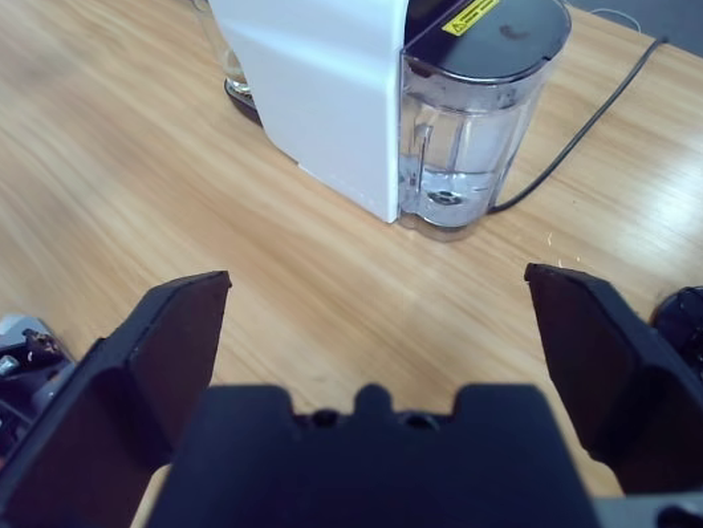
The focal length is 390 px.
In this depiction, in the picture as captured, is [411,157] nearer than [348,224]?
Yes

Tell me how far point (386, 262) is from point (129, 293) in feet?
0.768

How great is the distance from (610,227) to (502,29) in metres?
0.218

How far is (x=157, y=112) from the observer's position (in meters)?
0.486

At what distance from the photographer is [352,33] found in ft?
0.812

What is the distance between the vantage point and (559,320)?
99 millimetres

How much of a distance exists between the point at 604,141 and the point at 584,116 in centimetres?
3.9

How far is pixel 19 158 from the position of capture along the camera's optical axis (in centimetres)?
46.8

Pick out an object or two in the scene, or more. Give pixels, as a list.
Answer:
- black cable [592,120]

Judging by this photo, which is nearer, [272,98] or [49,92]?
[272,98]

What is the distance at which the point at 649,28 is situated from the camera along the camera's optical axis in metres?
1.719

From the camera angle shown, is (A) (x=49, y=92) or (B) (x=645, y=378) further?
(A) (x=49, y=92)

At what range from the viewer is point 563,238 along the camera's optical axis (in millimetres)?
354

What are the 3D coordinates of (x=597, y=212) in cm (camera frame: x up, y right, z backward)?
(4.8, 23.2, -36.4)

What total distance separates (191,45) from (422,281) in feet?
1.486

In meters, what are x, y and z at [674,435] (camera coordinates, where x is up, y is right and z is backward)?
(-0.030, 0.057, -0.064)

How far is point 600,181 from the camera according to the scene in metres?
0.382

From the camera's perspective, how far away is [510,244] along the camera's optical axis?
356mm
